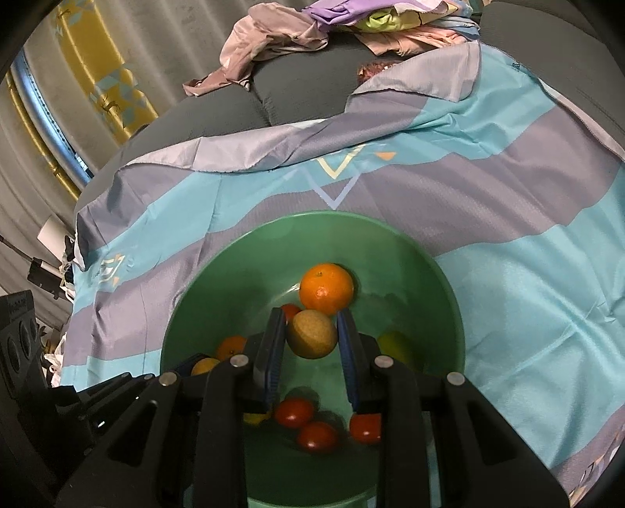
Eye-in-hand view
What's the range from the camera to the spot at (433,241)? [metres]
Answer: 0.22 m
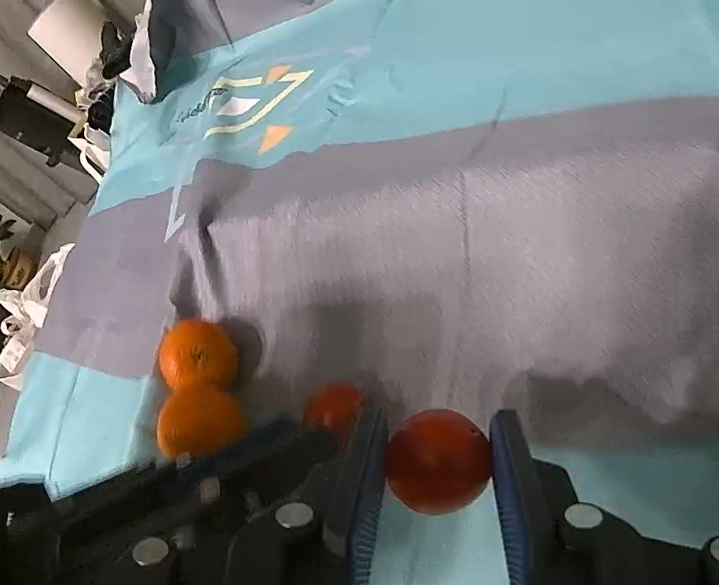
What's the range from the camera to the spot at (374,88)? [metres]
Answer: 0.31 m
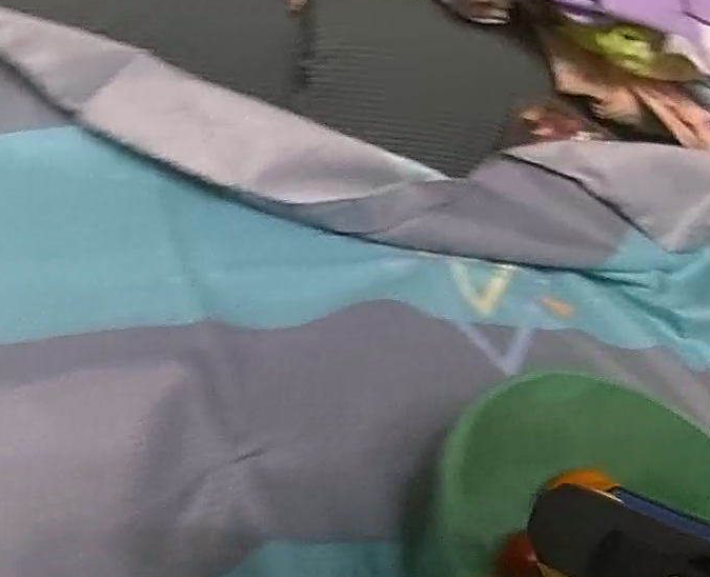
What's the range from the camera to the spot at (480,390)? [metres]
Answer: 0.38 m
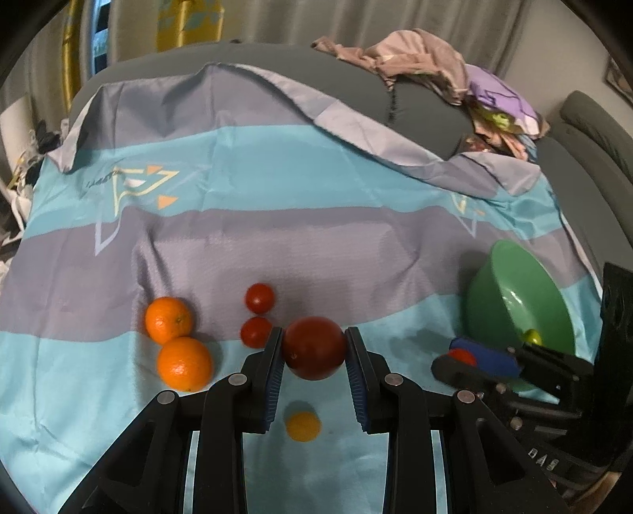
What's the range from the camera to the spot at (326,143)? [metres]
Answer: 0.43 m
